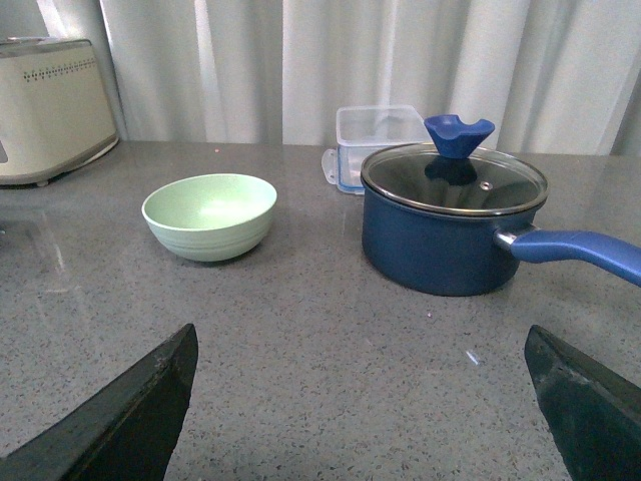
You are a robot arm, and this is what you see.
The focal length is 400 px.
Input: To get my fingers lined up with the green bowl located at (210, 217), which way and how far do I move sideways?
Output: 13.9 cm left
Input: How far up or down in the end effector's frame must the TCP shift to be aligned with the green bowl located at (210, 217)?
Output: 13.8 cm down
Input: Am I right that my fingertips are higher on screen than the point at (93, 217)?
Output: no
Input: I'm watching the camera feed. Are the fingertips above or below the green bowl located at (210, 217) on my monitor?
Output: below
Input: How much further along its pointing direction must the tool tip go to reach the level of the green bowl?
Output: around 34.7 cm
